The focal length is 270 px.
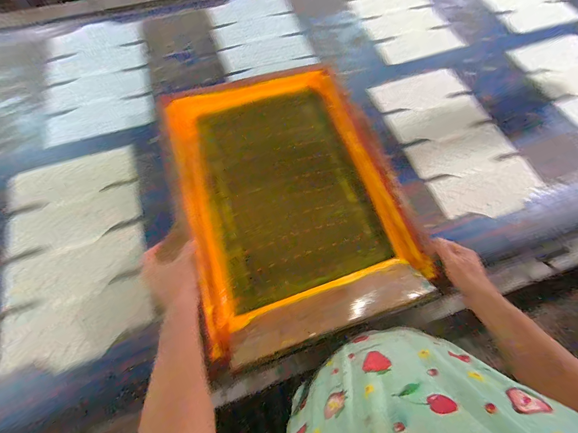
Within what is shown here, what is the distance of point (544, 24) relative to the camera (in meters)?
1.101

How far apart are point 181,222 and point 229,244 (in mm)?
122

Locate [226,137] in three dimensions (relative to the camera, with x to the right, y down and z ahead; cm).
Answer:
(-17.2, -21.5, 73.0)

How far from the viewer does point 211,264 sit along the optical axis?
0.583 metres

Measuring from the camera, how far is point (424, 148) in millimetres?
727

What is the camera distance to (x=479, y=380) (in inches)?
12.55

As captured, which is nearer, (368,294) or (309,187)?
(368,294)

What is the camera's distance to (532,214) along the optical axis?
67.1cm

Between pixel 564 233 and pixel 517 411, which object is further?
pixel 564 233

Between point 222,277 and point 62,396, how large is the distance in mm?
345

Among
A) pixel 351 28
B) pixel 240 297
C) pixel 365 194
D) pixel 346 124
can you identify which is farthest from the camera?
pixel 351 28

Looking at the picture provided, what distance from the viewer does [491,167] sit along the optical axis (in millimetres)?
704

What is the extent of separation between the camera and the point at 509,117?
2.771ft

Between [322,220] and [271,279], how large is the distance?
182 mm

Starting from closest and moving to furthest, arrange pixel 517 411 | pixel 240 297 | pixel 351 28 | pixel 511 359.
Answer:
pixel 517 411, pixel 511 359, pixel 240 297, pixel 351 28

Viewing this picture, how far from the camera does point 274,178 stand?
68.1 centimetres

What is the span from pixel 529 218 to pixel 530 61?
910 millimetres

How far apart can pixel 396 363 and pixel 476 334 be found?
0.209 meters

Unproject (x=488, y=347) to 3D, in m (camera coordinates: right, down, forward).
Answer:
(0.342, 0.225, 0.461)

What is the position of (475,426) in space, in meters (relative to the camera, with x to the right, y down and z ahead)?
(0.176, 0.199, 0.255)

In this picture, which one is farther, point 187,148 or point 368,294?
point 187,148

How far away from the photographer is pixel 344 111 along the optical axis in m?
0.722

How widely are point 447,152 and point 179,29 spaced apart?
0.960 metres
